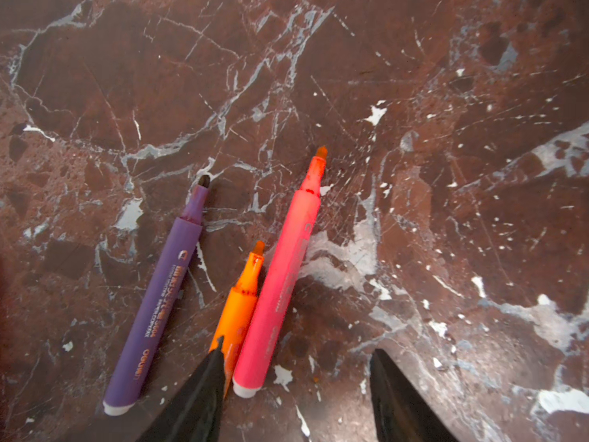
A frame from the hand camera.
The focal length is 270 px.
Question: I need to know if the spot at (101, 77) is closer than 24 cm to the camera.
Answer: Yes.

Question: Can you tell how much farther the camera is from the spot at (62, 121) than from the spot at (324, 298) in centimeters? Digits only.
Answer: 3.7

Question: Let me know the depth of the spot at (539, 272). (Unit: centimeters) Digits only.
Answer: 13.0

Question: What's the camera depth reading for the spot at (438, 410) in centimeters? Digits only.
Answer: 12.8

